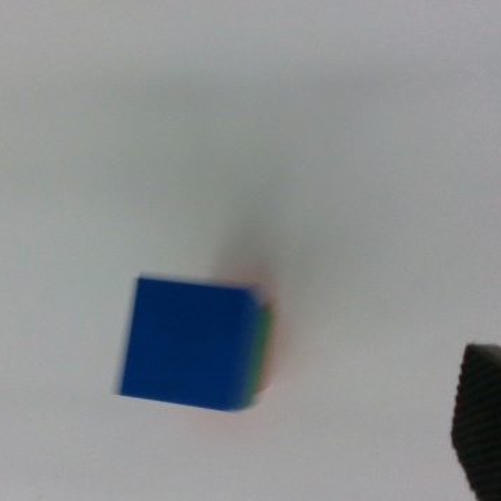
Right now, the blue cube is 16 centimetres from the gripper tips.
